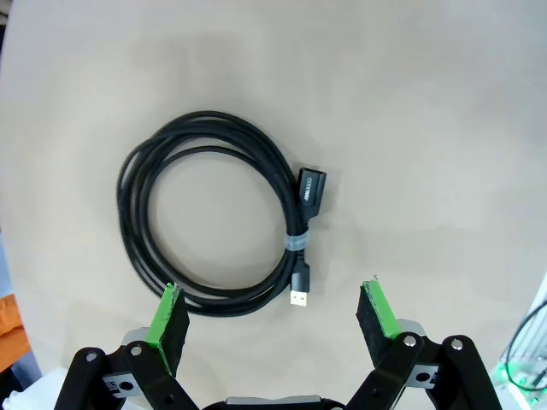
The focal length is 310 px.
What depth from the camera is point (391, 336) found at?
0.099 meters

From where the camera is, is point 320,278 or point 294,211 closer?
point 294,211

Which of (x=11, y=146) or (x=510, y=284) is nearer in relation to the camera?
(x=510, y=284)

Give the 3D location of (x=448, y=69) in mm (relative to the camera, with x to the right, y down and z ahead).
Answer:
(124, -100, 179)

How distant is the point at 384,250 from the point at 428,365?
14.0cm

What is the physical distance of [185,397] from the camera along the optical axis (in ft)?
0.238

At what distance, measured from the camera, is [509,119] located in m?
0.180

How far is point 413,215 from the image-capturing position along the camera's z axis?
212 mm

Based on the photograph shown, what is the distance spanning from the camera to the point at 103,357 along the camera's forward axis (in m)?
0.087

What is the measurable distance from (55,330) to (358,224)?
15.25 inches

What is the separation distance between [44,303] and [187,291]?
22.2 centimetres

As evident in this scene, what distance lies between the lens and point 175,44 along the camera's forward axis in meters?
0.202

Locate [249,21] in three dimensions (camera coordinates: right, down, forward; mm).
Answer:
(-17, -134, 191)

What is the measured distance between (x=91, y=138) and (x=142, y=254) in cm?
11.0

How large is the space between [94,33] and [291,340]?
1.052 feet

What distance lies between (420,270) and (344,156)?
109mm

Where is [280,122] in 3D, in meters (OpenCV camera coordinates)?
(0.006, -0.061, 0.208)

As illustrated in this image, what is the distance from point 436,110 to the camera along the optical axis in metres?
0.189

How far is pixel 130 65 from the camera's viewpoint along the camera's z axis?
210 mm

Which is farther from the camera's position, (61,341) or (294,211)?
(61,341)

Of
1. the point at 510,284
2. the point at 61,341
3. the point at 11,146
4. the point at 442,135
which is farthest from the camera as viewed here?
the point at 61,341

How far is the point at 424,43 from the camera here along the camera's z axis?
177 mm

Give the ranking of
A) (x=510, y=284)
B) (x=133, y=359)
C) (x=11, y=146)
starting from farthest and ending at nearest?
(x=11, y=146), (x=510, y=284), (x=133, y=359)
